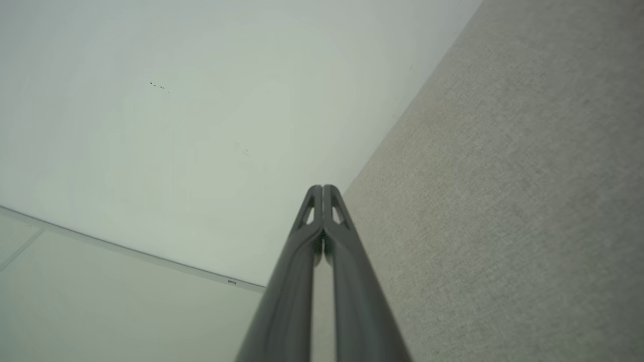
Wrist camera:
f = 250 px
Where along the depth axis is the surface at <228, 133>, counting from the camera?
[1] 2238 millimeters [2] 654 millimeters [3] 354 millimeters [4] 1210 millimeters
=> [2]
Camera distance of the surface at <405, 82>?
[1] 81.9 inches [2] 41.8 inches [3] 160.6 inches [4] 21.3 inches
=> [4]
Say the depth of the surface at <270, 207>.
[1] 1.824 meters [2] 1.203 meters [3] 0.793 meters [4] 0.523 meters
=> [3]
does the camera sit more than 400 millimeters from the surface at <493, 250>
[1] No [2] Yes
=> [1]
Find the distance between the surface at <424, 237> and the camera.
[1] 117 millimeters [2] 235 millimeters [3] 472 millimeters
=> [2]
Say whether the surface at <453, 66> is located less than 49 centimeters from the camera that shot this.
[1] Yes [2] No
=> [1]
